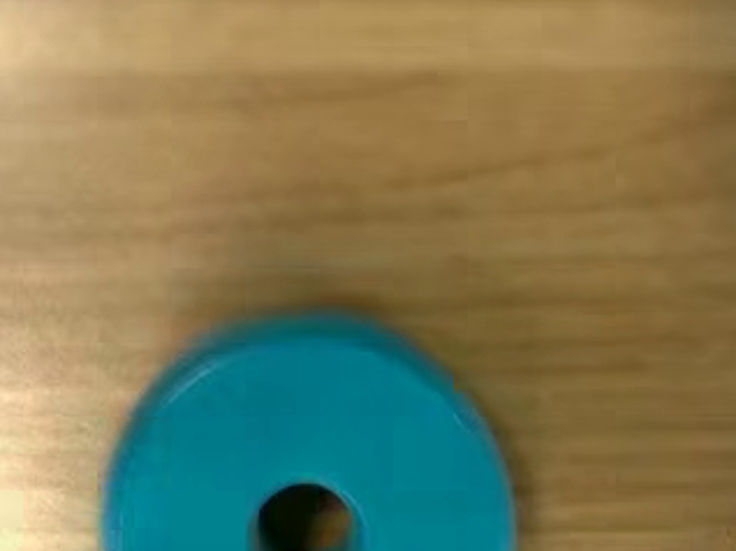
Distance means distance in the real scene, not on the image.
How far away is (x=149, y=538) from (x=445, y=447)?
43 mm

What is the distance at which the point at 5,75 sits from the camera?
0.143m

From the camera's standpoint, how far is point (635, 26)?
14.7 centimetres

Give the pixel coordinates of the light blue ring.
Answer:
[184, 535]

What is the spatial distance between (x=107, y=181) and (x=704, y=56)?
3.91 inches

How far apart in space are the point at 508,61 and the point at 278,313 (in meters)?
0.055

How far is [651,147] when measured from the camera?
14.8cm

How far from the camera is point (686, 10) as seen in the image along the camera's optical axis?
14.8cm

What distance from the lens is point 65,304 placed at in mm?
144

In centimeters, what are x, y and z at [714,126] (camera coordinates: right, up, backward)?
(5.6, 2.4, -14.8)

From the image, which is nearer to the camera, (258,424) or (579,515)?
(258,424)

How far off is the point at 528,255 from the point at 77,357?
7.5cm

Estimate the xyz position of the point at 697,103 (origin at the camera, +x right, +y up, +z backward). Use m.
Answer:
(0.053, 0.028, -0.148)

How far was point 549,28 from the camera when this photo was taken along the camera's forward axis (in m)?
0.147

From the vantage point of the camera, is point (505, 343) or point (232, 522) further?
point (505, 343)

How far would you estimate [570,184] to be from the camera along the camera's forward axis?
14.7cm

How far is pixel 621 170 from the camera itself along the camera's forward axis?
148mm

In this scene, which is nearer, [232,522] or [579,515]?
[232,522]
